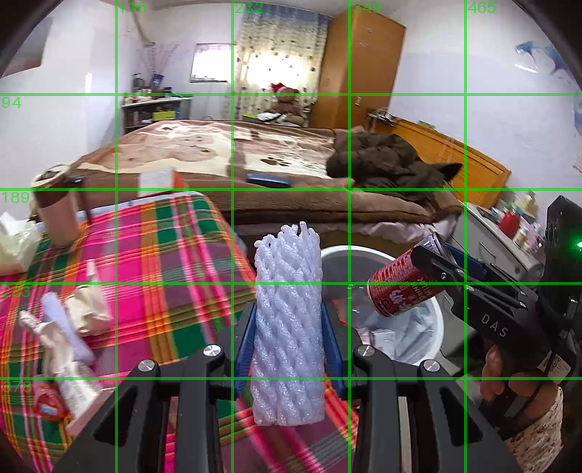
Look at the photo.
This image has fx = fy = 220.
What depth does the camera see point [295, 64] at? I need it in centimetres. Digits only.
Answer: 190
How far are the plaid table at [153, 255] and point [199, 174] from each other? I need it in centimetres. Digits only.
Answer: 47
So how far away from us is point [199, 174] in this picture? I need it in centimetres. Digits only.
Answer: 67
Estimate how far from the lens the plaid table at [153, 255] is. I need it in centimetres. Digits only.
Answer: 29
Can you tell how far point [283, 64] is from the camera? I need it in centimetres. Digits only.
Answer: 189
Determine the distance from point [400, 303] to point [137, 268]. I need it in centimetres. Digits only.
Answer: 33
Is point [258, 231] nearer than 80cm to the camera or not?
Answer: Yes.
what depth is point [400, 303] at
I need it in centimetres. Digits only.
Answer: 19
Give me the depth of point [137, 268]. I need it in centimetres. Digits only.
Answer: 26
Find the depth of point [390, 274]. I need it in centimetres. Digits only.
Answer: 20
